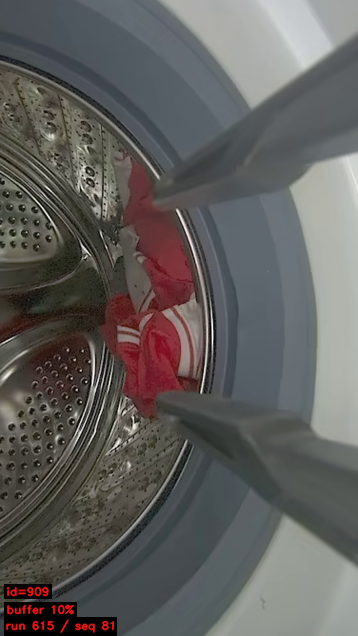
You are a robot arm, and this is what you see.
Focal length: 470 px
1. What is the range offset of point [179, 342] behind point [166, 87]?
12.3 centimeters
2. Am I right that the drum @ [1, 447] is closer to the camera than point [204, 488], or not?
no
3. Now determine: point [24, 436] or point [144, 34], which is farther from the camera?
point [24, 436]
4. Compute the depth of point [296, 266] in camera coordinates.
29.6 centimeters
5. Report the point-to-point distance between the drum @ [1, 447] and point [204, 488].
35.8 centimeters
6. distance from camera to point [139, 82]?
26.4 centimeters
